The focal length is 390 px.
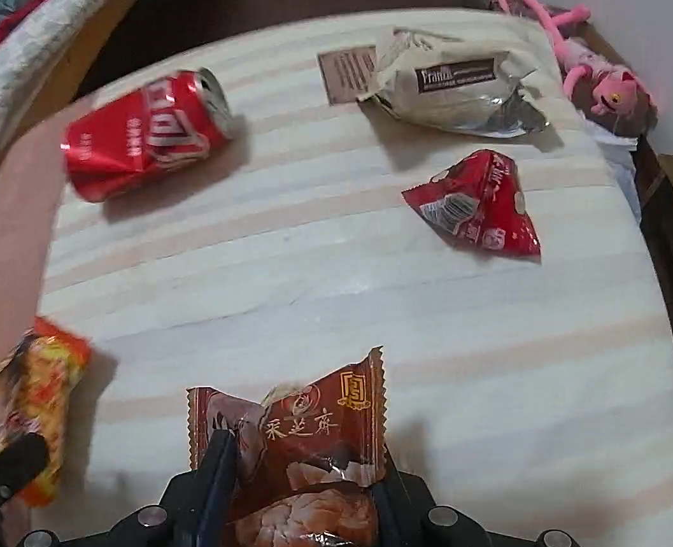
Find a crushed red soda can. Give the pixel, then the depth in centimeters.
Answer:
(147,135), 20.2 centimeters

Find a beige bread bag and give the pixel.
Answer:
[452, 83]

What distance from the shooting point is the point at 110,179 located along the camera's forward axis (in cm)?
20.9

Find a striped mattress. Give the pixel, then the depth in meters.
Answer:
(363,304), 0.182 meters

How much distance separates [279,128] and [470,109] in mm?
119

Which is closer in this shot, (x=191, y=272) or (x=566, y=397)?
(x=566, y=397)

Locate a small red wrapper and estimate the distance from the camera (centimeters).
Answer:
(478,204), 16.8 centimeters

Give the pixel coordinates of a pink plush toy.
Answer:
(599, 67)

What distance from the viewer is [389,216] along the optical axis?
0.661ft

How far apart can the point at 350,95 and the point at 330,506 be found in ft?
0.805

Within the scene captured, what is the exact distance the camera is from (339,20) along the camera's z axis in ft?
0.987

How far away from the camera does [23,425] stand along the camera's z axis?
0.525ft

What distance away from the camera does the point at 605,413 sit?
142mm

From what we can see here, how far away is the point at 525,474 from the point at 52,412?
0.779 feet

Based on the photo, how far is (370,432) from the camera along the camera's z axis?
86 millimetres

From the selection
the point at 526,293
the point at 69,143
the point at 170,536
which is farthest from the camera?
the point at 69,143

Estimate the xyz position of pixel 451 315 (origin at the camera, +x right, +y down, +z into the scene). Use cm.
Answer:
(5.2, 1.8, 17.4)

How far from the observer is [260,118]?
0.252 meters

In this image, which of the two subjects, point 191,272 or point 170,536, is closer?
point 170,536

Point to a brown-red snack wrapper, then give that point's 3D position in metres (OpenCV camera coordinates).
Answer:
(299, 474), at (-0.009, 0.050, 0.088)

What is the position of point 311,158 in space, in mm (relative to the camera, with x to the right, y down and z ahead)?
(-14, -69, 228)

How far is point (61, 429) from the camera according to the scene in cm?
15.7

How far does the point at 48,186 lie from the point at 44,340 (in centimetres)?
17.2
